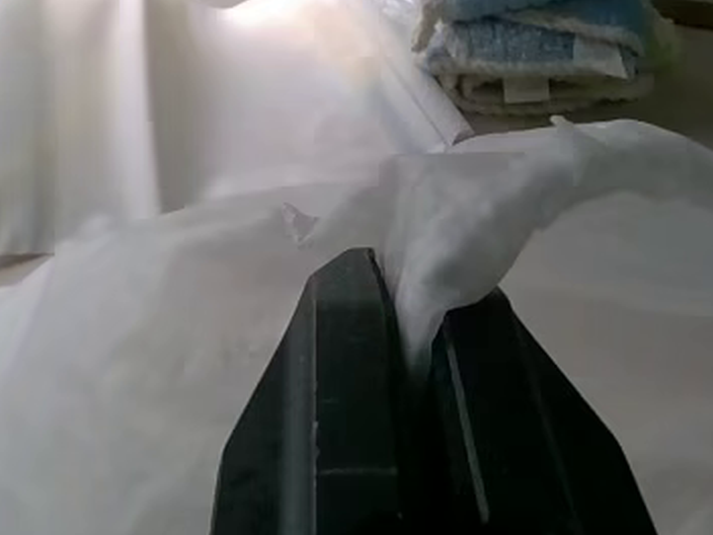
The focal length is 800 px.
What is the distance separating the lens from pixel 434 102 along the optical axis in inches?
16.57

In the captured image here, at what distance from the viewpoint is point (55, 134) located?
0.379 meters

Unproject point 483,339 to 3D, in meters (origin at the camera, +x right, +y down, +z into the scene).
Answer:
(0.011, 0.006, 0.070)

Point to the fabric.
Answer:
[110, 400]

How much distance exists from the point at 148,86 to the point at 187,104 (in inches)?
0.91

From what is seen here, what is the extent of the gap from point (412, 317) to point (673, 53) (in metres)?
0.442

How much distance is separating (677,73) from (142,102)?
11.92 inches

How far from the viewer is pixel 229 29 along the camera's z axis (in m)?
0.485

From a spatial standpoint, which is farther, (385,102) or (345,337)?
(385,102)

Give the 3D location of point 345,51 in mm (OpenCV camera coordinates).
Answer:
(-7, -128, 470)

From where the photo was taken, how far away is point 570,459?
63 mm

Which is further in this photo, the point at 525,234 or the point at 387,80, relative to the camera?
the point at 387,80

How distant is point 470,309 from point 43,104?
36.2 cm

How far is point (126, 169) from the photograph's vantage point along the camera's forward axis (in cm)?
37.6

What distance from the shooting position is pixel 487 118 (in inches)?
17.04

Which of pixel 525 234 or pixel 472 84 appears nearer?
pixel 525 234

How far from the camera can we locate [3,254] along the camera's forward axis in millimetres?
346

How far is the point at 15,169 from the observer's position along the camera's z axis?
1.197 ft
